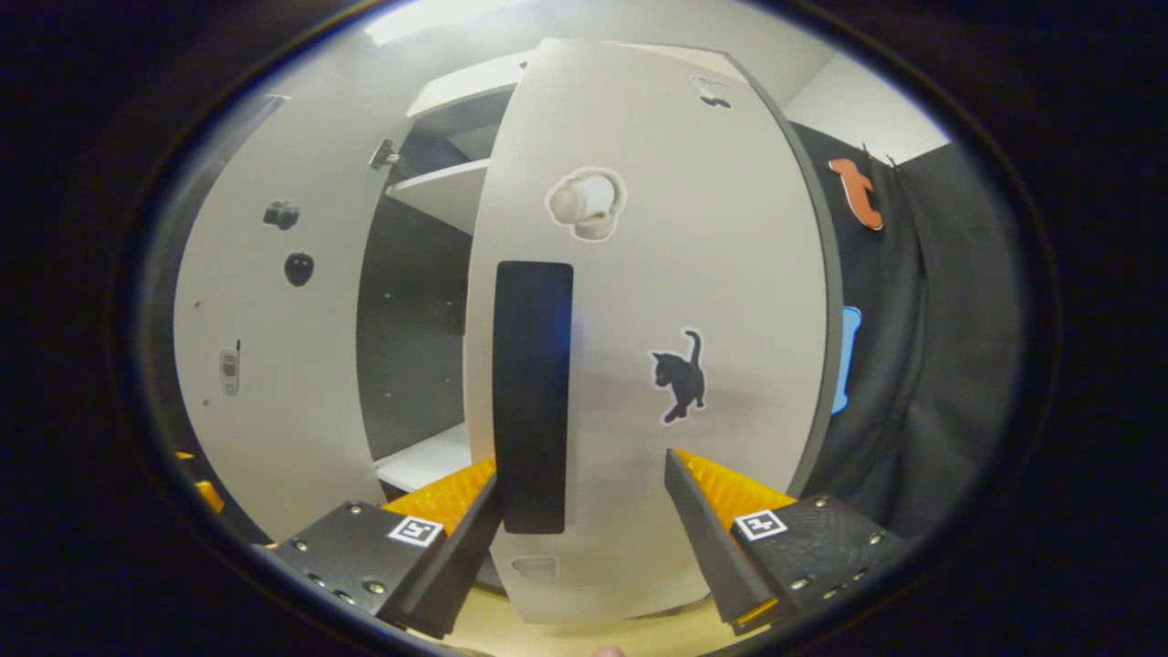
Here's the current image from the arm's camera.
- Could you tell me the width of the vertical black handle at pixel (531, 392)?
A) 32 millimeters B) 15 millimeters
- A) 32 millimeters
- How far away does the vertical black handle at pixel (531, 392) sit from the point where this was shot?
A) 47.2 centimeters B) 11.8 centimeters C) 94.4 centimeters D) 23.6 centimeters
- B) 11.8 centimeters
